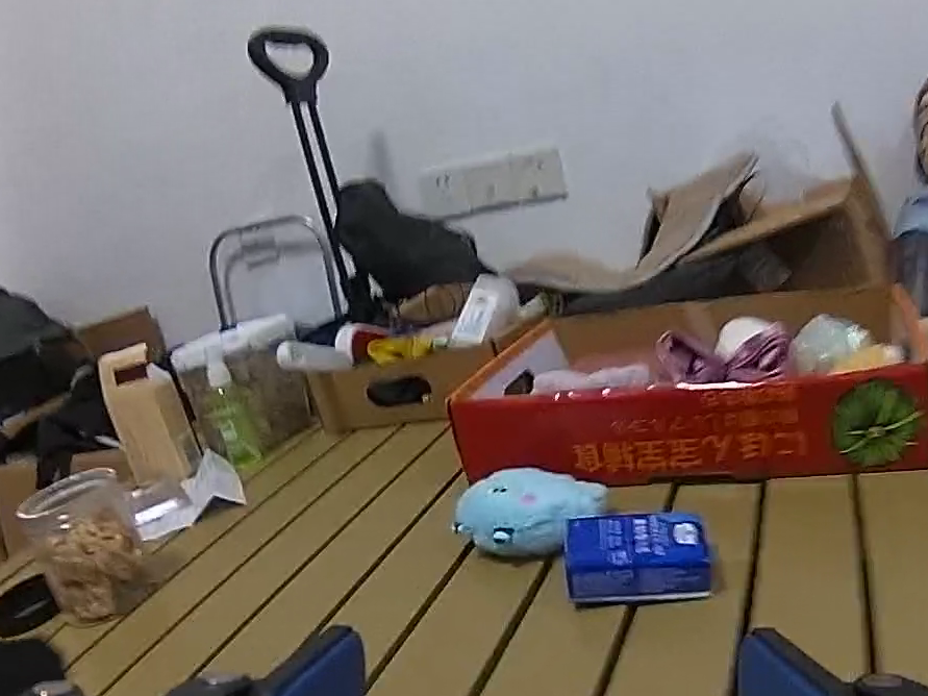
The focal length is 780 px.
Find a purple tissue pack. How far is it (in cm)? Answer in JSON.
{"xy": [618, 558], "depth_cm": 38.2}
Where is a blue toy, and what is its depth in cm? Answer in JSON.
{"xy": [513, 512], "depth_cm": 44.4}
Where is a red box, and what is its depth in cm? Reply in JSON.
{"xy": [751, 431], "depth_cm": 47.1}
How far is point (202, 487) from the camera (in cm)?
68.5
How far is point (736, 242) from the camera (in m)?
0.756
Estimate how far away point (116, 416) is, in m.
0.714
